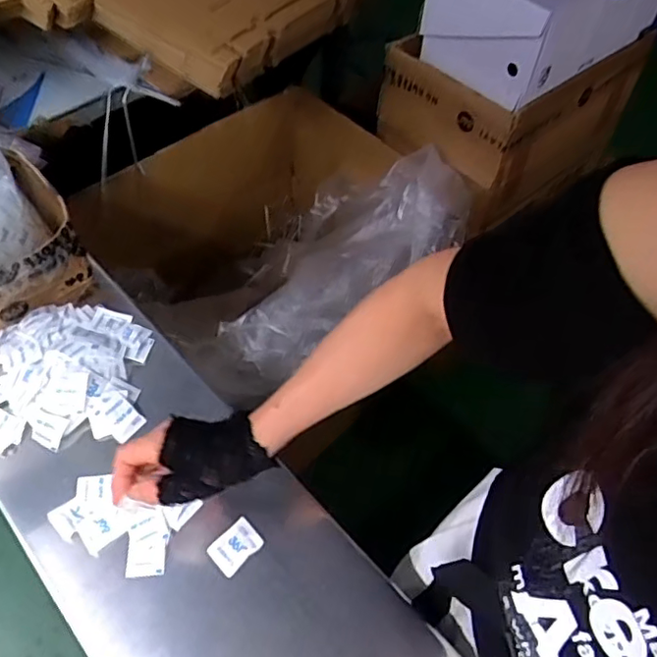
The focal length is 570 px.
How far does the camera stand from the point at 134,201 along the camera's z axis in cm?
110.0

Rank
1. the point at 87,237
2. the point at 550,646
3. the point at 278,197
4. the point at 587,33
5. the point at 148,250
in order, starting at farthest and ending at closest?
the point at 278,197, the point at 148,250, the point at 87,237, the point at 587,33, the point at 550,646

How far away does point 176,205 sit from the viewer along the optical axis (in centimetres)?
118.8

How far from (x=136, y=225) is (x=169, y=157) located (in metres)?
0.150

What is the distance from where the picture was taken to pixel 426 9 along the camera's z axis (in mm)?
864

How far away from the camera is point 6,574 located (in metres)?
0.570

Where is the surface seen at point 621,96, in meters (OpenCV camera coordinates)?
(0.533, -0.424, 1.034)

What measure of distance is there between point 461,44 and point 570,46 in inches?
6.20

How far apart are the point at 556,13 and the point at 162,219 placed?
2.620 ft

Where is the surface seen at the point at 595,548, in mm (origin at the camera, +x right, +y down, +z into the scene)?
(115, 94, 251)

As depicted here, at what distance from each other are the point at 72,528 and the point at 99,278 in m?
0.317

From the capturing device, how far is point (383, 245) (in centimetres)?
94.9

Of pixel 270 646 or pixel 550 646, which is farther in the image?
pixel 270 646

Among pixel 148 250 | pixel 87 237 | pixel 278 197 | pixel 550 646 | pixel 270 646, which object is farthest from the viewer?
pixel 278 197

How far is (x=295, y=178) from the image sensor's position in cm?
134.9

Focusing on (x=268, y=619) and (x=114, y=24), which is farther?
(x=114, y=24)

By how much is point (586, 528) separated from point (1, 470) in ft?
1.856

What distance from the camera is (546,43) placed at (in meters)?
0.775

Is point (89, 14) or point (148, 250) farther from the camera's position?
point (148, 250)

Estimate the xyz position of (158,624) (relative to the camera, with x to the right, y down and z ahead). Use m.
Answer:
(-0.152, 0.263, 0.519)

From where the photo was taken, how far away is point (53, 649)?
535 millimetres

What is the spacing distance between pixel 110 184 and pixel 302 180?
0.473m

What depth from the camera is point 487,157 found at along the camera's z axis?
0.918 m
